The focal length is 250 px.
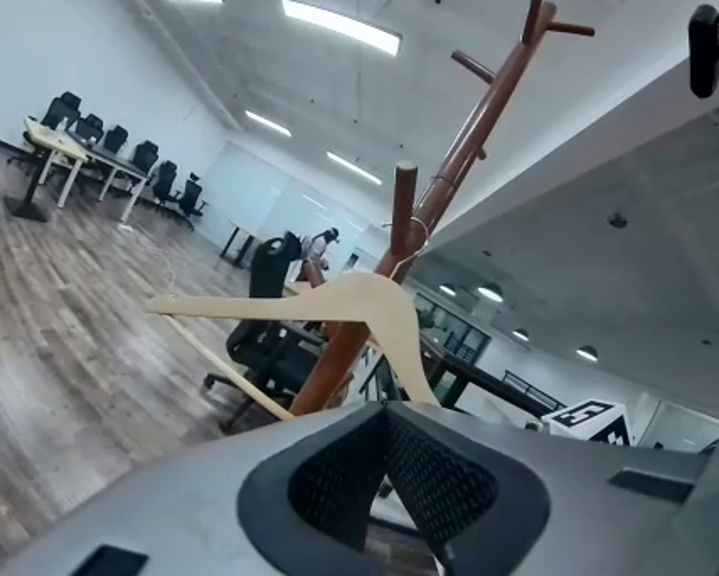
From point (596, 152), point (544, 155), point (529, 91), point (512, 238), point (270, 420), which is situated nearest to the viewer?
point (596, 152)

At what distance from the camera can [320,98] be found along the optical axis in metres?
3.894

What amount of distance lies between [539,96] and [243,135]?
615.3 centimetres

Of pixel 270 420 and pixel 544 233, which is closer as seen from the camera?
pixel 270 420

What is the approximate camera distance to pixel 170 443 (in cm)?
92.9

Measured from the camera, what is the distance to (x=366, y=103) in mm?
3509

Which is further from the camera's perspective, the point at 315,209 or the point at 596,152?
the point at 315,209

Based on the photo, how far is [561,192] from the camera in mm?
2421

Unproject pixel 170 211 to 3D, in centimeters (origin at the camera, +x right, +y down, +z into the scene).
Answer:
(-431.5, -169.8, 497.1)

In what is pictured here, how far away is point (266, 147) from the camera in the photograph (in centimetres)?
538.4

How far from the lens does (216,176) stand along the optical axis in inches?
210.34

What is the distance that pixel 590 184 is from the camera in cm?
203.2

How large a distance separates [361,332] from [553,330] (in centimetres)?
719.9

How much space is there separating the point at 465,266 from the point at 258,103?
20.213 ft

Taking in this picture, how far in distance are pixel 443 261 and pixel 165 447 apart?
220.13 inches

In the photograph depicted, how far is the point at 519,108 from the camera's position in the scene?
2.149m

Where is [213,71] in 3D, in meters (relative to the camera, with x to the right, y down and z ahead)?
(-2.845, -4.038, 3.550)

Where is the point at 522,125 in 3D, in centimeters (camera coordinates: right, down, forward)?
(191.0, -192.2, 233.1)

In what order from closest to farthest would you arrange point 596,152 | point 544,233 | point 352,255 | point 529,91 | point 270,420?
1. point 596,152
2. point 270,420
3. point 529,91
4. point 544,233
5. point 352,255

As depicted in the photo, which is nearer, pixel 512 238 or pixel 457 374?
pixel 457 374

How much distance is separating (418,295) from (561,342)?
403.8 cm

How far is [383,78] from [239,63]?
10.066ft

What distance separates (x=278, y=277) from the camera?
5.064ft
